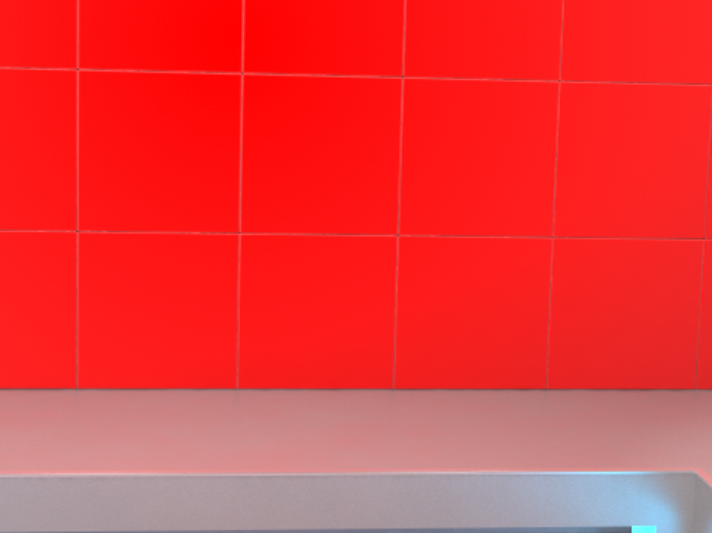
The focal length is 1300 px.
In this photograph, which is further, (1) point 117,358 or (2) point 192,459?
(1) point 117,358

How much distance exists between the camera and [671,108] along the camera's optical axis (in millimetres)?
4114

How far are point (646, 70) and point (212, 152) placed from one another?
1.40 m

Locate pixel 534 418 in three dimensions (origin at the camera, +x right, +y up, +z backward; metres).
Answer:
(0.53, -0.45, -3.92)

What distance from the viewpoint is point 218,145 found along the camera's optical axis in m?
4.00

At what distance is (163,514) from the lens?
3359 millimetres

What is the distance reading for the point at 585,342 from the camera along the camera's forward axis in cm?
423

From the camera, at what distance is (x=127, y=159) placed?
3984 millimetres

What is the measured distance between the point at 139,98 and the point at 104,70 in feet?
0.44

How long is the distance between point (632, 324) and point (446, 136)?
87cm

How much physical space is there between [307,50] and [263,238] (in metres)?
0.60

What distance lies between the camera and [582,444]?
145 inches

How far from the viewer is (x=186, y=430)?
3.71m

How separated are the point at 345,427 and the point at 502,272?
0.77 metres

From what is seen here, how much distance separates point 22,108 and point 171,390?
99cm

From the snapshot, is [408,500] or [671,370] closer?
[408,500]

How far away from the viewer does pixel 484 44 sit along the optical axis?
4.02 metres

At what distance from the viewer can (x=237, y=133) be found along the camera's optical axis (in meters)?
4.00

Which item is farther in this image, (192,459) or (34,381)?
(34,381)

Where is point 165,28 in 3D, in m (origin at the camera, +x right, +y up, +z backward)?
(-0.58, 0.73, -3.92)

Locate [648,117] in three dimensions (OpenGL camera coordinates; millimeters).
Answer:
(932, 476, -4111)
